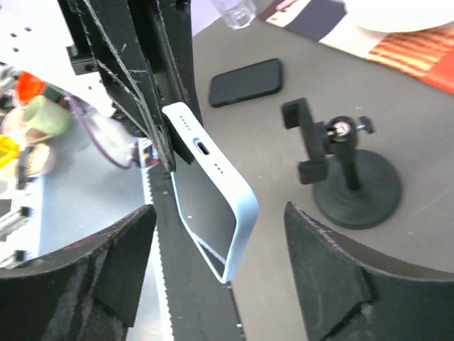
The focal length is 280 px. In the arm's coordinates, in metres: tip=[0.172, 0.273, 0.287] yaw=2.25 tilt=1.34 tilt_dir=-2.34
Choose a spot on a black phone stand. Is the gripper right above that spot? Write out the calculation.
Black phone stand: pixel (357, 188)
Going straight down, the gripper lands at: (220, 210)
Offset right in the image ≈ 0.072 m
Offset up in the image ≈ 0.092 m
Image right, in the arm's axes = (cos(yaw), sin(yaw)) = (cos(2.25), sin(2.25)) = (-0.628, 0.778)
Image up, in the arm's axes = (-sin(yaw), cos(yaw)) = (-0.778, -0.628)
Move = offset right * image right + offset up * image up = 0.072 * (-0.628, 0.778) + 0.092 * (-0.778, -0.628) = (-0.117, -0.002) m
New position = tip + move = (0.172, 0.273) + (-0.117, -0.002) = (0.055, 0.271) m
Distance to move = sqrt((-0.117)^2 + (-0.002)^2) = 0.117 m
Lined up (within 0.02 m)? 0.117 >= 0.02, so no
